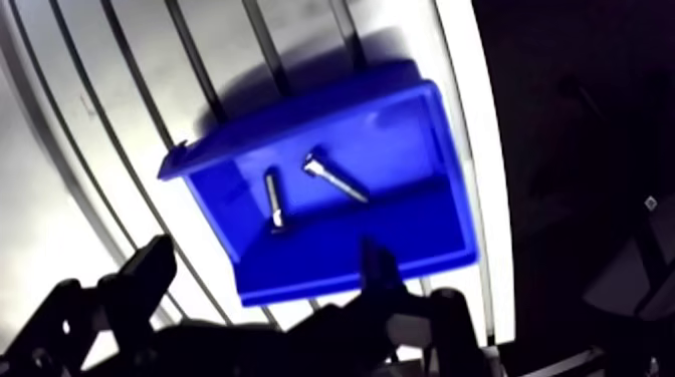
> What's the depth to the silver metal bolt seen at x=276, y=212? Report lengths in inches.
about 10.7 in
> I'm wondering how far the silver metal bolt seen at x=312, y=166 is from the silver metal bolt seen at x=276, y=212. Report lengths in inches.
about 1.9 in
